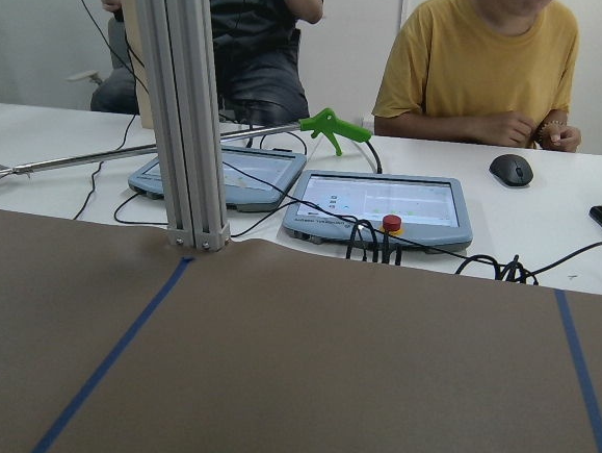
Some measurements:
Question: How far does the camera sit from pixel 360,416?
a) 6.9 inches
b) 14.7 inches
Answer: b)

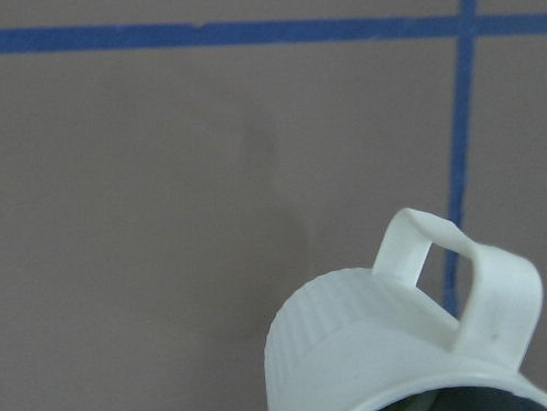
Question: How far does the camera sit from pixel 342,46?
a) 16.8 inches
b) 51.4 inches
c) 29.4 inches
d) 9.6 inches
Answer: d)

